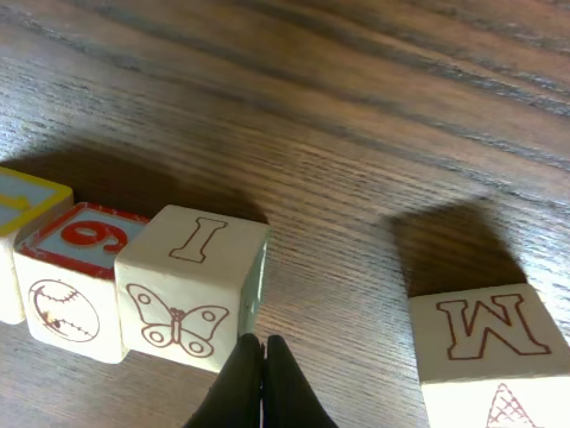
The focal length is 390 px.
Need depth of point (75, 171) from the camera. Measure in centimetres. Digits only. 11
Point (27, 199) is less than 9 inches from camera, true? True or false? True
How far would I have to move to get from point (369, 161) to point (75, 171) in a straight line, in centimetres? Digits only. 9
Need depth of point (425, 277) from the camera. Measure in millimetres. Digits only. 108
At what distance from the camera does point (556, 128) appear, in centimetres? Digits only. 9
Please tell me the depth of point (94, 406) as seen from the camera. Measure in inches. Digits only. 7
